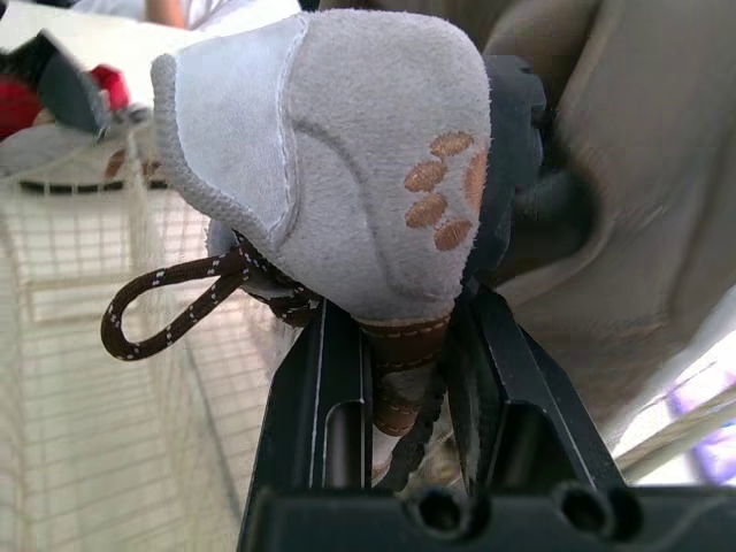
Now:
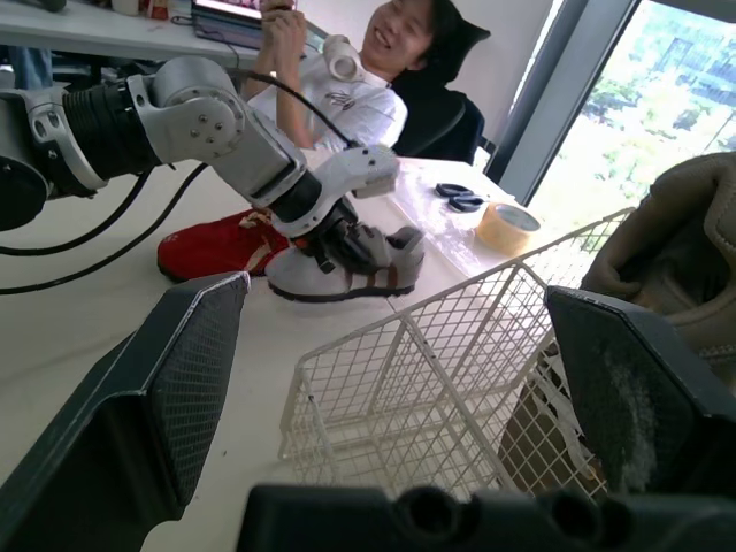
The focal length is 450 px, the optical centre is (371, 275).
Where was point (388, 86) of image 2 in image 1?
out of view
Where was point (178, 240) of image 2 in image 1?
out of view
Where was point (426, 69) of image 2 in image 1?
out of view
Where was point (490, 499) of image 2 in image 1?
on the gripper
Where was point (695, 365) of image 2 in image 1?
on the gripper
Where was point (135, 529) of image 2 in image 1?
on the gripper
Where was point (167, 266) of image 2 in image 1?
out of view
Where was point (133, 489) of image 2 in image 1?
on the gripper
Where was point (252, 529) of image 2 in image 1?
on the gripper
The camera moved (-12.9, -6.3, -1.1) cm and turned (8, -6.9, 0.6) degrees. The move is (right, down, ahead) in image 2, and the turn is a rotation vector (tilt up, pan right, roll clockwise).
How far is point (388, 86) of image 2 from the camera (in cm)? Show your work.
Same point in image 1: out of view, so can't triangulate
Estimated depth ≈ 94.4 cm
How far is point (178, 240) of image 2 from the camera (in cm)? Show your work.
Same point in image 1: out of view, so can't triangulate
Estimated depth ≈ 40.7 cm
